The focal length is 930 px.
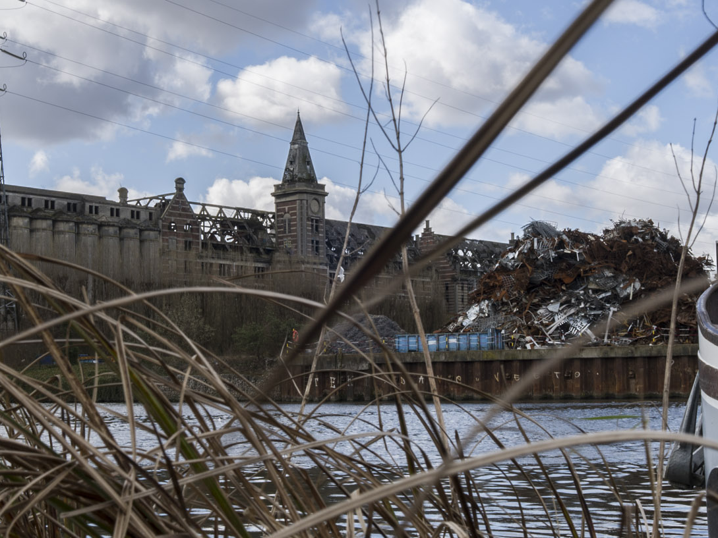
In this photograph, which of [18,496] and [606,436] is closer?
[606,436]

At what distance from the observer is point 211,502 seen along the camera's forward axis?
890 millimetres

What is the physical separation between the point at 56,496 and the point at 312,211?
164ft

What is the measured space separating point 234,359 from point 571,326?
32.9 ft

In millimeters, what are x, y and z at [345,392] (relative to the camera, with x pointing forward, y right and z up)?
(22373, -319, -2976)

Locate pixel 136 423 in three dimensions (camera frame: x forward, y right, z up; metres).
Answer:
(0.79, -0.19, -0.13)

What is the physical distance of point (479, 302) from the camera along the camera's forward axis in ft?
81.5

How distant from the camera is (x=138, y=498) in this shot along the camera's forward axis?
768 millimetres

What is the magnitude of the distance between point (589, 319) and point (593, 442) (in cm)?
2088

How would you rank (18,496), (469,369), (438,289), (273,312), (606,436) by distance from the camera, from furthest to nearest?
(438,289)
(273,312)
(469,369)
(18,496)
(606,436)

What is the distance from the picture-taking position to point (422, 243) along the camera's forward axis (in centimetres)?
5501

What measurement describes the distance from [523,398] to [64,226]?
31.4m

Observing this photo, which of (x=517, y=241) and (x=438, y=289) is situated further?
(x=438, y=289)

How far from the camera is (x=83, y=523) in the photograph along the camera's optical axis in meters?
0.89

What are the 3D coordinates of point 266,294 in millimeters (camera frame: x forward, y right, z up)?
(651, -65, -18)

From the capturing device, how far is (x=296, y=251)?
48979mm

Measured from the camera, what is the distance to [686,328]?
20.5m

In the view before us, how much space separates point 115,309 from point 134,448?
196mm

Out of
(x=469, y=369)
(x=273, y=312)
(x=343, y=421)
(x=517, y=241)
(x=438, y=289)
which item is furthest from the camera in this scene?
(x=438, y=289)

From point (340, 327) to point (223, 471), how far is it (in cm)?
214

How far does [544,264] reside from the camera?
2274 centimetres

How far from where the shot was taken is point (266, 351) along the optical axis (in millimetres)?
26815

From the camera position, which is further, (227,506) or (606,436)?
(227,506)
